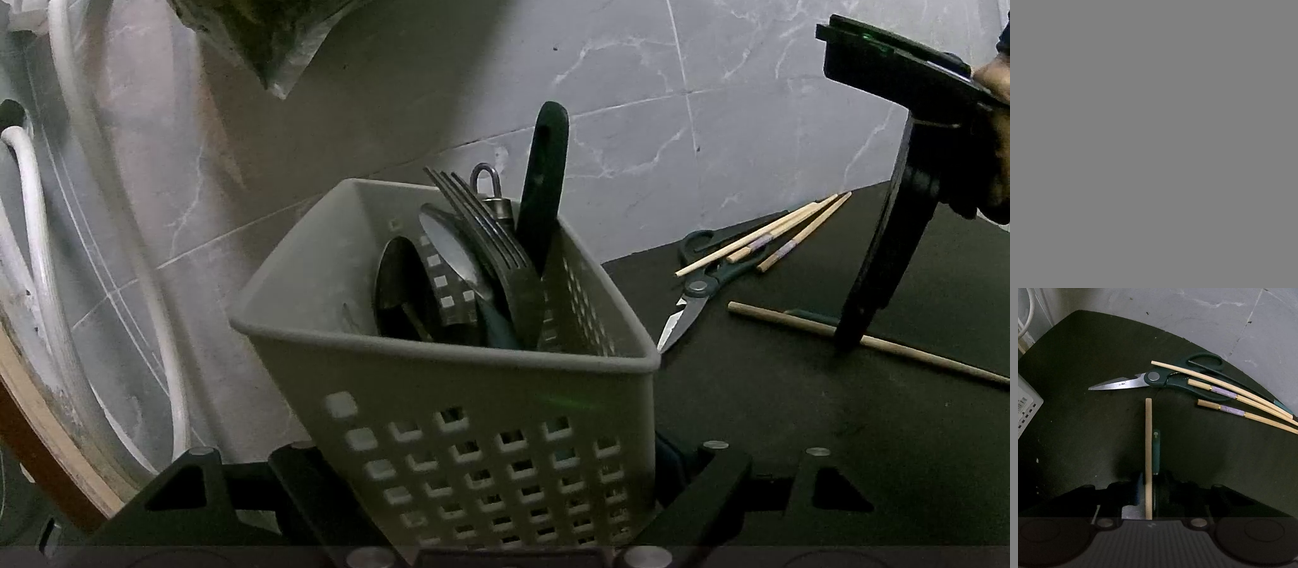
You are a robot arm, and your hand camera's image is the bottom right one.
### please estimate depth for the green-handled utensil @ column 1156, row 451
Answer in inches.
6.6 inches.

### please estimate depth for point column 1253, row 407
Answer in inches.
7.8 inches.

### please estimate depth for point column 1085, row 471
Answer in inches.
6.3 inches.

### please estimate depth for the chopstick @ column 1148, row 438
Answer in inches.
6.7 inches.

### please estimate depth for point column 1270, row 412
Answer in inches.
7.4 inches.

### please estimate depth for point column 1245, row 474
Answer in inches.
6.6 inches.

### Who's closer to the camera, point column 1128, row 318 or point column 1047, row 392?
Point column 1047, row 392.

